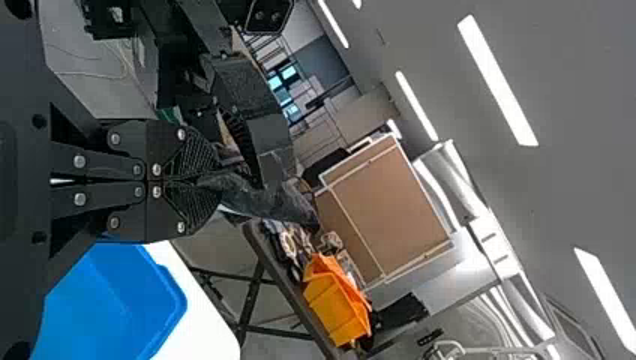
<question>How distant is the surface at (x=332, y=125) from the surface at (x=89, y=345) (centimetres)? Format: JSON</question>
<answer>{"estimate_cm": 566.4}</answer>
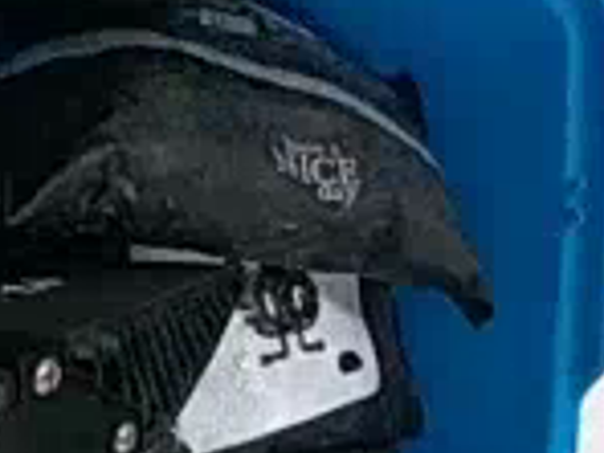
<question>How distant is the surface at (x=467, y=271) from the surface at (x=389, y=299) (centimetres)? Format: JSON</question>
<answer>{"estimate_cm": 4.0}</answer>
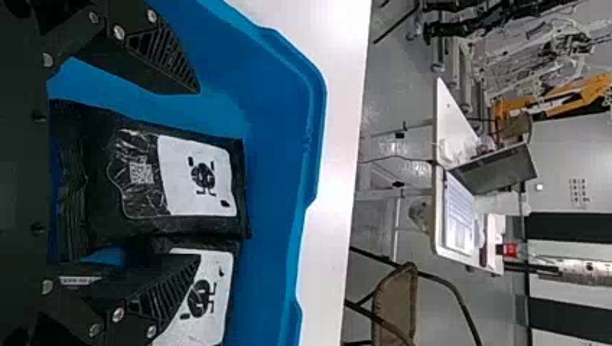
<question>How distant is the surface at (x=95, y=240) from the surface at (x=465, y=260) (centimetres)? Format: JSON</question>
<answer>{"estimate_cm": 118.3}</answer>
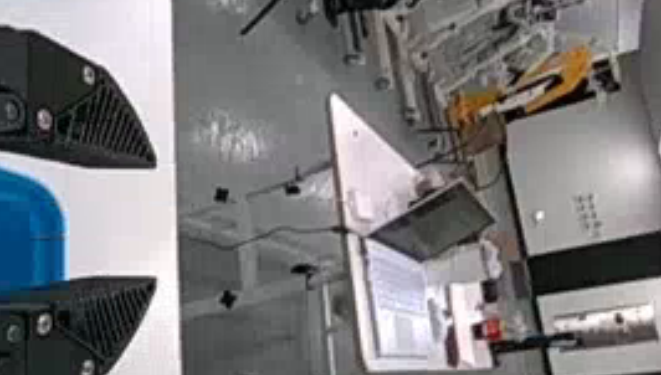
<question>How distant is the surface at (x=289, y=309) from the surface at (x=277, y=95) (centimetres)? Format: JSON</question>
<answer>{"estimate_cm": 101.6}</answer>
